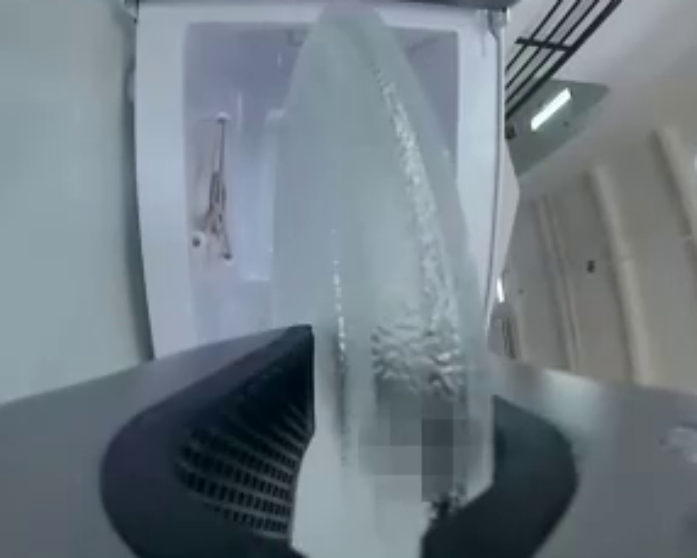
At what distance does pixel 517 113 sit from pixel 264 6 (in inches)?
174.91

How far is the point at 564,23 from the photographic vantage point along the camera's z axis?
2.281 m

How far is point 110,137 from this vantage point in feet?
0.605

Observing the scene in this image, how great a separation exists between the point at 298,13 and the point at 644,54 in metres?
4.216

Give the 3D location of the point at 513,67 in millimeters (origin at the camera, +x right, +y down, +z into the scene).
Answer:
(1600, -1895, 2882)

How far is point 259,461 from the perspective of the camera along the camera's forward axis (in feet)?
0.319

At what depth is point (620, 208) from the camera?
4.136 m

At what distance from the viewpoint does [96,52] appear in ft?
0.486

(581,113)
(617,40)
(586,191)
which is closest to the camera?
(617,40)

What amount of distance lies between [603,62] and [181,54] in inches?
160.90

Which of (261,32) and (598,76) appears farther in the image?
(598,76)

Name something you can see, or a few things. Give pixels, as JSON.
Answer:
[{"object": "plate", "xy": [378, 242]}]

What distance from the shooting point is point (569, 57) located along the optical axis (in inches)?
105.10

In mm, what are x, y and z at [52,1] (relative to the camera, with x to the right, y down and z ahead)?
(-136, -113, 103)

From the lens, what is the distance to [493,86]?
0.207 m

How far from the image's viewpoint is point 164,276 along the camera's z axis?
23.2 cm

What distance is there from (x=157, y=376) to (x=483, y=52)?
242mm

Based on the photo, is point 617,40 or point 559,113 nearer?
point 617,40
